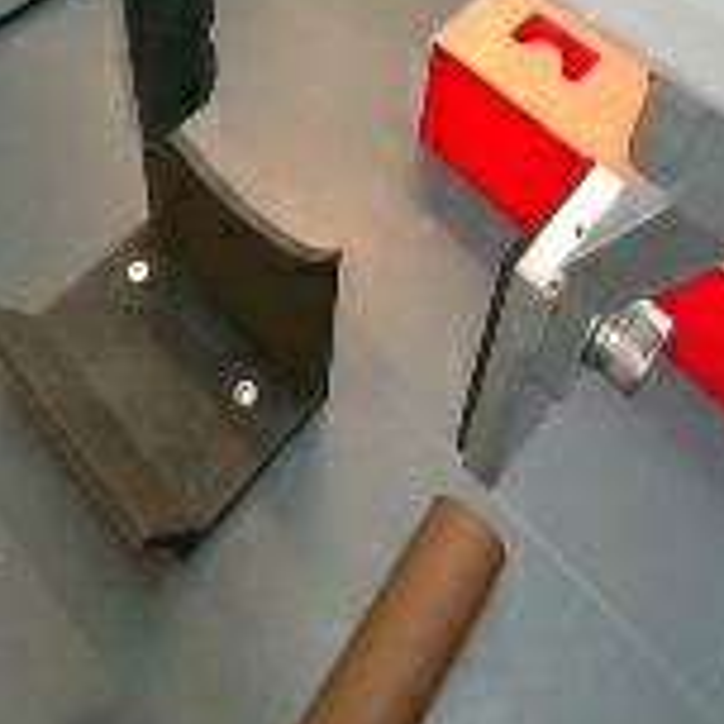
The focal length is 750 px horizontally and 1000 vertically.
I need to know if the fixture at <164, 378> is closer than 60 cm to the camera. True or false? True
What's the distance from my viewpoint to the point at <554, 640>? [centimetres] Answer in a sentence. That's 30.4 cm.
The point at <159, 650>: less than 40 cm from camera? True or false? True
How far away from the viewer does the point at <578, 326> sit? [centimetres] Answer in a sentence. That's 10.9 cm.
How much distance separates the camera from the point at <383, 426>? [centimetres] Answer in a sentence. It's 34.1 cm away.
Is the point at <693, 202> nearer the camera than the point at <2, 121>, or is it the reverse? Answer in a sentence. The point at <693, 202> is the nearer one.
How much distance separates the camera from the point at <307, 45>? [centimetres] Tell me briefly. Estimated at 46.1 cm.
